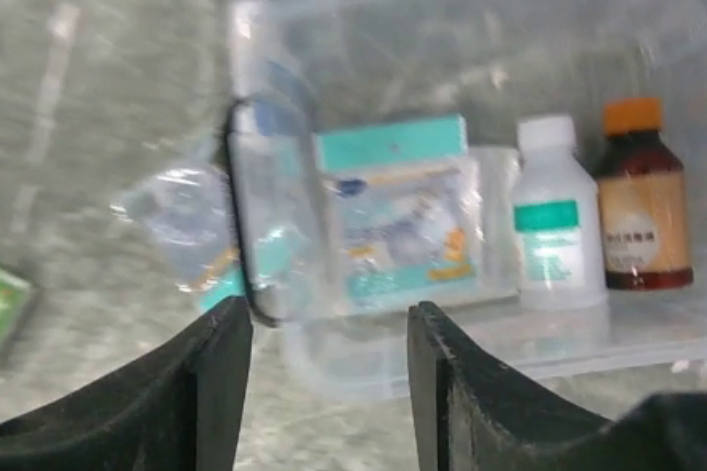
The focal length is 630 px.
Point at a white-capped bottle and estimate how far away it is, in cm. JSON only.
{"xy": [557, 223], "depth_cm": 31.9}
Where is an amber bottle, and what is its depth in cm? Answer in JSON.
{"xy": [642, 199], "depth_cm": 31.7}
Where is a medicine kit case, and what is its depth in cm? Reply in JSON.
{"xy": [688, 15], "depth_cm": 31.3}
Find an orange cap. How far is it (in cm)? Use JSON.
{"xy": [635, 114], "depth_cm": 32.5}
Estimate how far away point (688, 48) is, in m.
0.352
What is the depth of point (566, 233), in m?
0.318
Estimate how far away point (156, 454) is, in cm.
8.2
